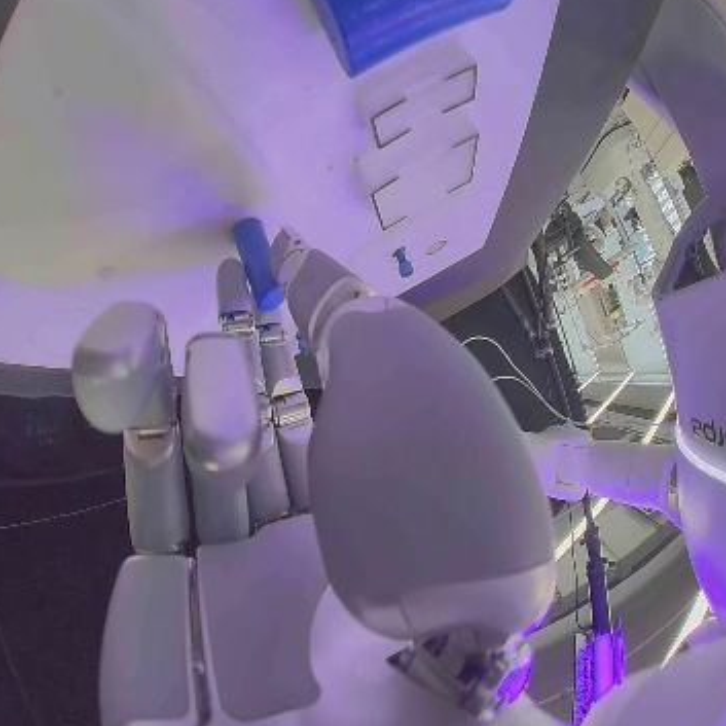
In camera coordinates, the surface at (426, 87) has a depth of 10.1 cm.
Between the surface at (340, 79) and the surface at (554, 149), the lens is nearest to the surface at (340, 79).
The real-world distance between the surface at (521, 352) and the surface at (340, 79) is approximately 81.0 cm.
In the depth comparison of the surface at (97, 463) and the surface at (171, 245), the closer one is the surface at (171, 245).
